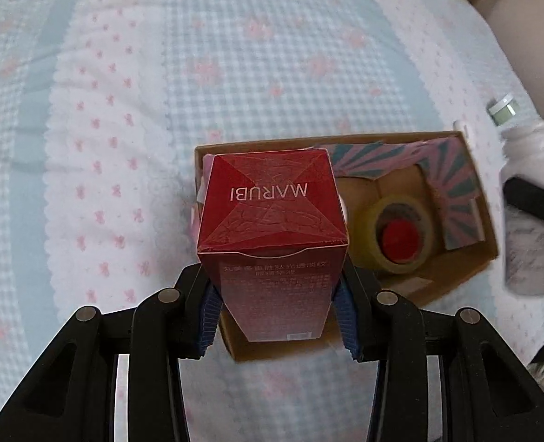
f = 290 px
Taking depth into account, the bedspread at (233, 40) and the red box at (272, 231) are 40 cm apart.
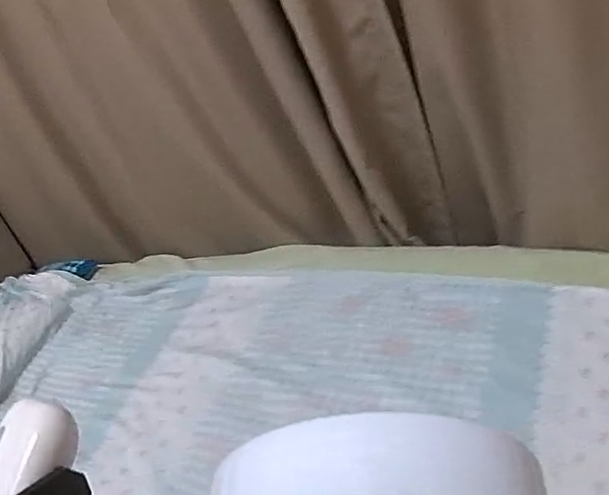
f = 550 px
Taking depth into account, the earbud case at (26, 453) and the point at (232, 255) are 94 cm apart.
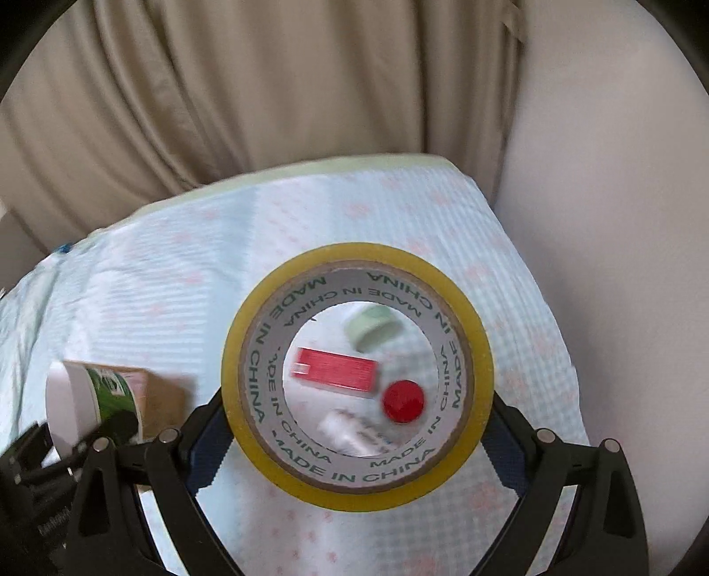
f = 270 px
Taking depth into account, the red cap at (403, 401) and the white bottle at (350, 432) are 7 cm apart.
